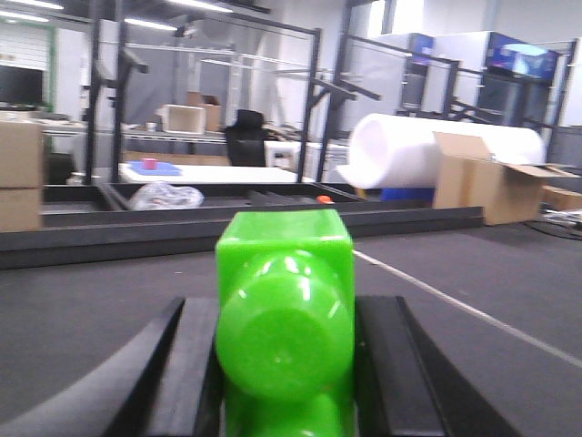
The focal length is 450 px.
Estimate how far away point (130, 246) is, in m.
1.012
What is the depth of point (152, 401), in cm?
8.8
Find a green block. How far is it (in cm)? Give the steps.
Position in the image: (284, 263)
Edge pixels: (216, 328), (354, 321)
Size in pixels = √((354 − 216)² + (328 − 321)²) = 138 px
Actual size ≈ 3.1 cm
Distance = focal length × actual size / size in pixels = 450 × 3.1 / 138 = 10.1 cm
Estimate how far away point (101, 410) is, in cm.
7.6
